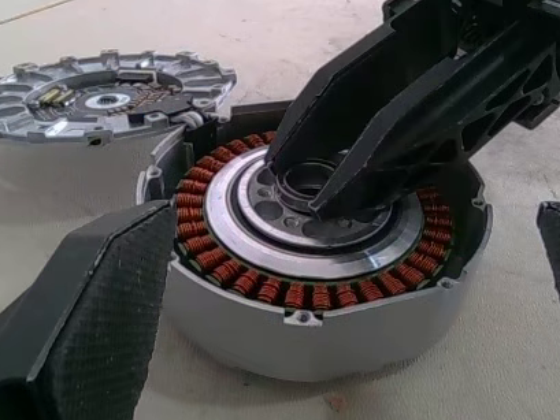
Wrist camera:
[request] Need the closer of the lid at (93, 96) and pixel (405, 15) to the camera.
[reply] pixel (405, 15)
[request] Need the closer of pixel (32, 315) and pixel (370, 404) to the camera.
[reply] pixel (32, 315)
[request] Need the closer of pixel (177, 45) and pixel (434, 407) to the camera.
[reply] pixel (434, 407)
